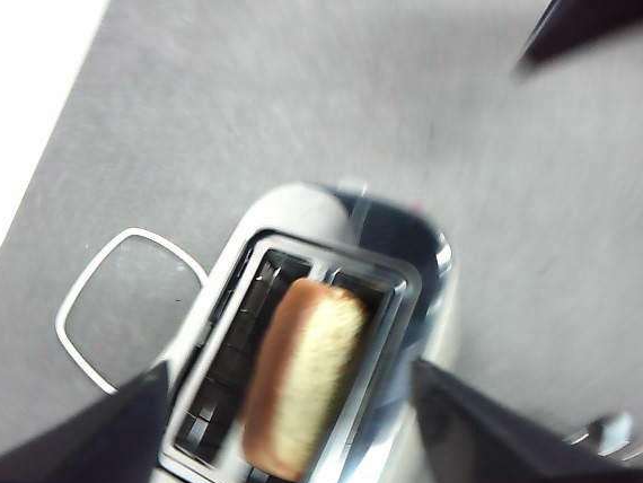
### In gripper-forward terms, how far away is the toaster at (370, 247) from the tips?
20.2 cm

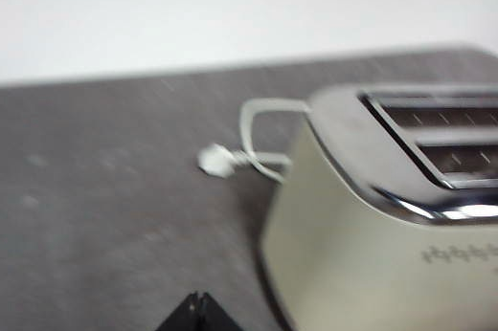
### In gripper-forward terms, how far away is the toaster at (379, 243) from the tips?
14.0 cm

